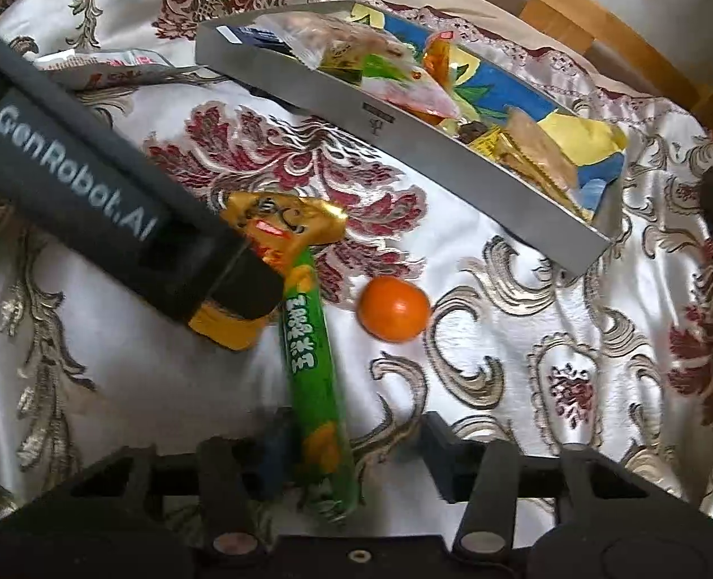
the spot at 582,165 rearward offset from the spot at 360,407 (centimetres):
20
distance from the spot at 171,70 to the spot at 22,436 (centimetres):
27
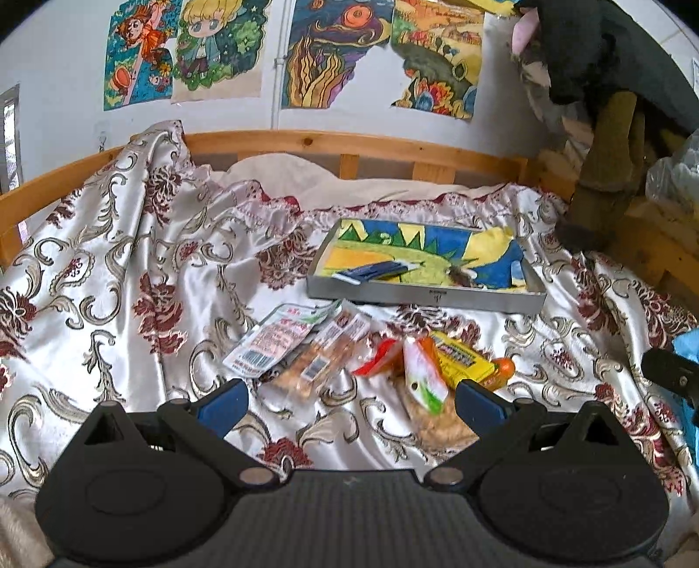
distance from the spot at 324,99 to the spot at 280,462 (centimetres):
81
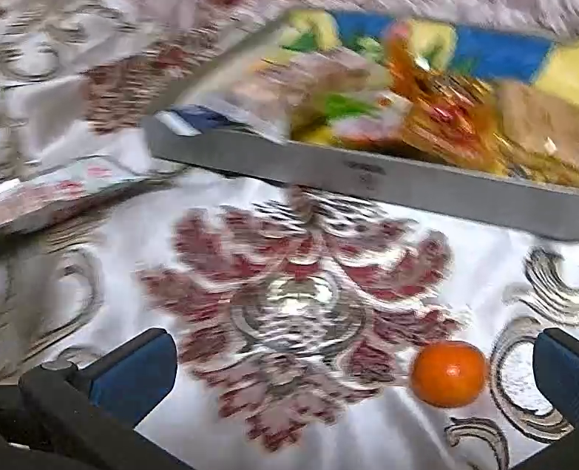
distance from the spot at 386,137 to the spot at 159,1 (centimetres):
36
